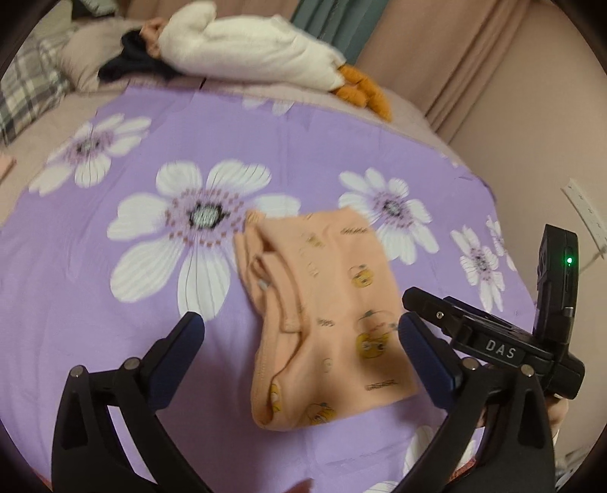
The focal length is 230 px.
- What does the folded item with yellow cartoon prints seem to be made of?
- It seems to be made of soft fabric.
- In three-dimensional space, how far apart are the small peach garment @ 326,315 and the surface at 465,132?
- 173.2 cm
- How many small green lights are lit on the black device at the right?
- Just one
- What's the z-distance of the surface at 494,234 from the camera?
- 60.7 cm
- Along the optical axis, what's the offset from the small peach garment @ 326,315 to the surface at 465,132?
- 98.9 cm
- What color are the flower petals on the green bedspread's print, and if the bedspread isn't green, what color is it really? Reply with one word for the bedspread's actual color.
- Purple
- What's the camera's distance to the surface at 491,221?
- 65.9 cm
